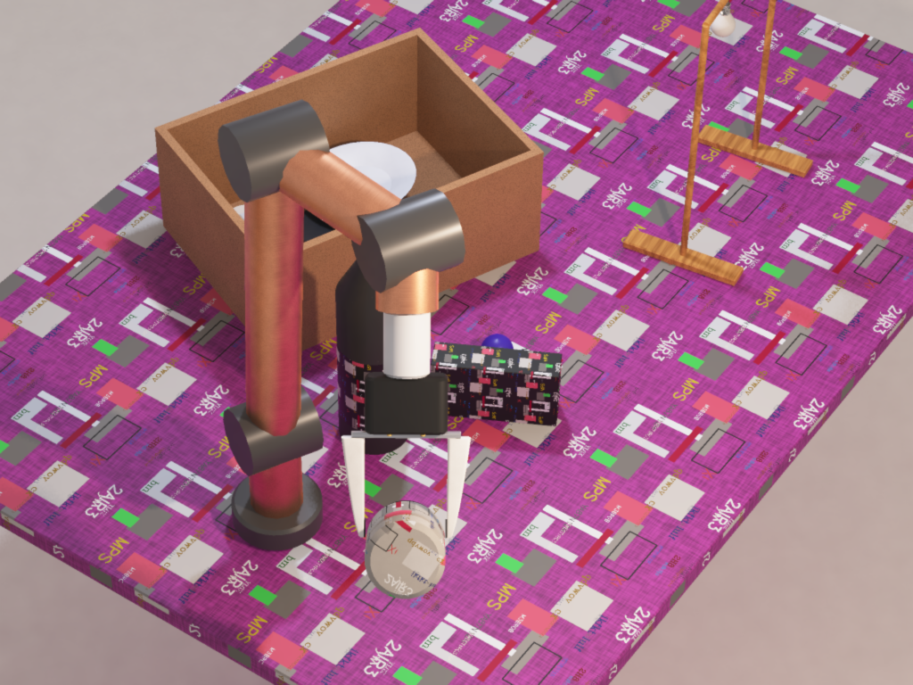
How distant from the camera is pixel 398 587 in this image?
8.735 ft

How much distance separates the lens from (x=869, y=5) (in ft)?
16.846

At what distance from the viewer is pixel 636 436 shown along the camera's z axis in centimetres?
323.1

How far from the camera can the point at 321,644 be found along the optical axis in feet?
9.823

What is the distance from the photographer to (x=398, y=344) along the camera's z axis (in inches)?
104.37

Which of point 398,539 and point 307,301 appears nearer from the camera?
point 398,539

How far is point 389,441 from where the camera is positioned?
3.193 meters

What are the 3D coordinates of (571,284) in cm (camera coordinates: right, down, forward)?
(14.9, -7.6, 342.3)

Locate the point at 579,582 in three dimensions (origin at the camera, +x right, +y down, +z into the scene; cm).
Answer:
(14.3, 28.0, 306.4)

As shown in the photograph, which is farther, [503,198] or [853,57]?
[853,57]

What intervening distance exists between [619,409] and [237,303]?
506 millimetres

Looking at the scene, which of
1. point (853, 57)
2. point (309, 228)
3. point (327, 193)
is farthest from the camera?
point (853, 57)

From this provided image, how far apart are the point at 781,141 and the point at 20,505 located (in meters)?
1.186

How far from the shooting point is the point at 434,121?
357.2 cm

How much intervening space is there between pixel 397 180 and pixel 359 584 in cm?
65.0

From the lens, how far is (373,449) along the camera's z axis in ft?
10.486

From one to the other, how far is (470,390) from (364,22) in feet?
2.640
